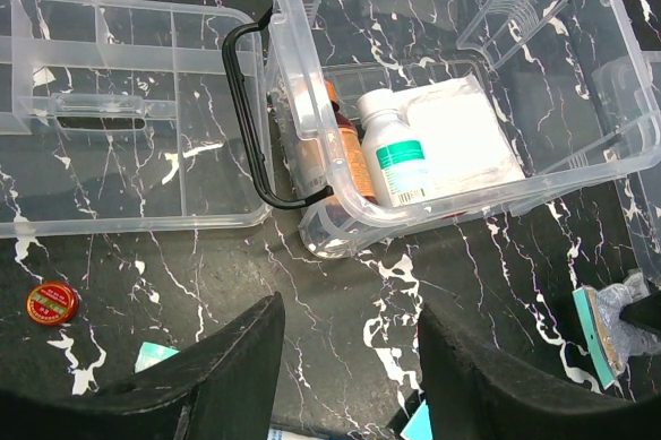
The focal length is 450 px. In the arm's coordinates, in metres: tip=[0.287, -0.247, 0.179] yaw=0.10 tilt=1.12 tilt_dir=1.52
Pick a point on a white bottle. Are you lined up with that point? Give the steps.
White bottle: at (393, 152)
Going straight down, the gripper lands at: (279, 335)
Error right in the picture ≈ 0.064 m
Error up in the picture ≈ 0.121 m
Picture right, in the arm's axes = (cos(yaw), sin(yaw)) = (cos(0.10), sin(0.10)) = (0.995, 0.100)
Picture up, in the arm's axes = (-sin(yaw), cos(yaw)) = (-0.100, 0.995)
Move = error right × picture right + error up × picture up = 0.064 × (0.995, 0.100) + 0.121 × (-0.100, 0.995) = (0.052, 0.127) m
Goal = tip + move = (0.287, -0.247) + (0.052, 0.127) = (0.339, -0.120) m
Distance to move = √(0.052² + 0.127²) = 0.137 m
Lined up (within 0.02 m)? 0.137 ≥ 0.02, so no
